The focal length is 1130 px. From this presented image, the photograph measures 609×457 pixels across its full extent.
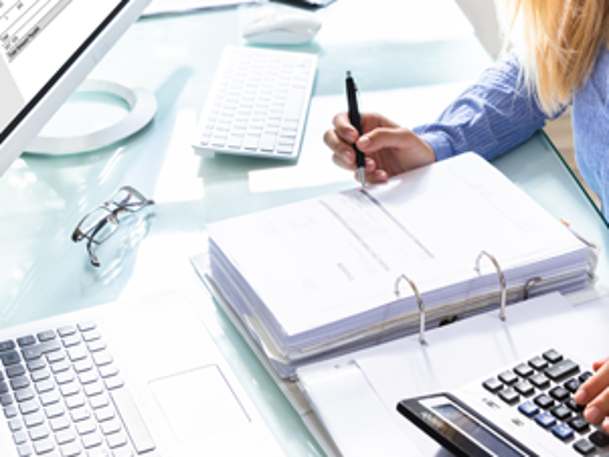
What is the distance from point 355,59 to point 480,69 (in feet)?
0.56

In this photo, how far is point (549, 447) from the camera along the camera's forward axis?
2.58 feet

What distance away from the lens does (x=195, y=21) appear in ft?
5.40

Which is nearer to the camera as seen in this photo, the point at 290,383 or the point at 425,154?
the point at 290,383

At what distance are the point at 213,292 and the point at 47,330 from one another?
155 mm

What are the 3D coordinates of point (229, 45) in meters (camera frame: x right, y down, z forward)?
(-0.10, -0.25, 1.56)

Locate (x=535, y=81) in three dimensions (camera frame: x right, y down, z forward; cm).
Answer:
(25, -16, 122)

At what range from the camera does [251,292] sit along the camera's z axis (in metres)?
0.97

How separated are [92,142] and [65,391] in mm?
472

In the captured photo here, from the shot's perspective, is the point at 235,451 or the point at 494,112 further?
the point at 494,112

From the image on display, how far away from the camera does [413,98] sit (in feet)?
4.55

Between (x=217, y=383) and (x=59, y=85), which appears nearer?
(x=217, y=383)

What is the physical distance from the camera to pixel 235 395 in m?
0.89

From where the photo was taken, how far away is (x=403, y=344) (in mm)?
926

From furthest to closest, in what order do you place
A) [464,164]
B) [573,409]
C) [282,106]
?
[282,106]
[464,164]
[573,409]

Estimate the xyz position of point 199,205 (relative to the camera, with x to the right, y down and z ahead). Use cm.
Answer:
(-11, -3, 119)

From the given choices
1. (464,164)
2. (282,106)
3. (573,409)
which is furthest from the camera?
(282,106)

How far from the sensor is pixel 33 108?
3.72 feet

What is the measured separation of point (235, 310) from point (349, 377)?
0.15 metres

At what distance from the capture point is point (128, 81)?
4.81ft

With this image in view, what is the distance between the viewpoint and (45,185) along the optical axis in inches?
49.4

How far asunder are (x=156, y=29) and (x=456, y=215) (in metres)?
0.73

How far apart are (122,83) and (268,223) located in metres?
0.47
